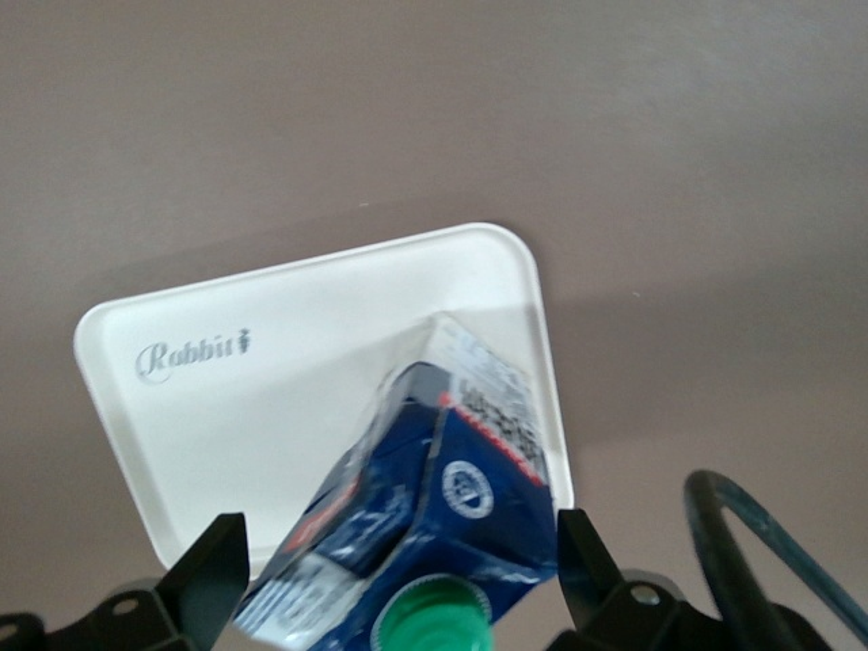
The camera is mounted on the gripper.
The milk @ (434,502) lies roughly 2.4 cm from the fingertips.
